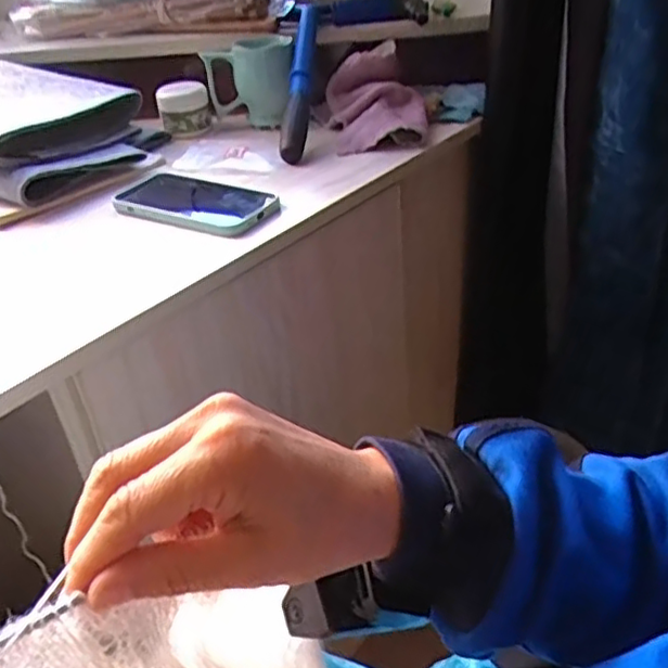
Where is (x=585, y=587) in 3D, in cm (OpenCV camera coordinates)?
(10.8, 10.9, 30.1)

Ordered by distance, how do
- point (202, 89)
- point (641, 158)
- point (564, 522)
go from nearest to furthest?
1. point (564, 522)
2. point (641, 158)
3. point (202, 89)

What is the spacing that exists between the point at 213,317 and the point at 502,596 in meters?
0.374

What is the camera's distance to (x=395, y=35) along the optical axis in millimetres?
826

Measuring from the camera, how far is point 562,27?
727 mm

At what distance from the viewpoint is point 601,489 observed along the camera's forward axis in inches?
13.52

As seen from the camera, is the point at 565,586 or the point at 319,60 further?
the point at 319,60

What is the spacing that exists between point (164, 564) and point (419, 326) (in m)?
0.768

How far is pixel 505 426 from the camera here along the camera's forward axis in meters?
0.322

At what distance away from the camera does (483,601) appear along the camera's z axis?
0.292m

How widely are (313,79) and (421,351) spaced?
0.425 metres

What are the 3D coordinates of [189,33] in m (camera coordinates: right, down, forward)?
(-0.183, -0.379, 0.880)

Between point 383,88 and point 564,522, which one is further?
point 383,88

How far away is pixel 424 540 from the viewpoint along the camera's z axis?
27.6cm

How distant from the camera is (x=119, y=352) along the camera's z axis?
0.532 metres

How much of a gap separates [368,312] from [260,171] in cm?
19.4

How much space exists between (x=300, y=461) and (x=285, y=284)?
42.4 cm

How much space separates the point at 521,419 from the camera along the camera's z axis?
1.089 metres

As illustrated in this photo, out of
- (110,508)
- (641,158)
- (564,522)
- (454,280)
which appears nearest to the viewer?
(110,508)

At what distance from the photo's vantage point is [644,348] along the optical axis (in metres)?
0.938

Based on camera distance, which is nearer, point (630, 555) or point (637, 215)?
point (630, 555)

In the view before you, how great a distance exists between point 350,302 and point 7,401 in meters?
0.391

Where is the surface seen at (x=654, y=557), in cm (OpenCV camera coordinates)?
(14.4, 10.0, 31.3)
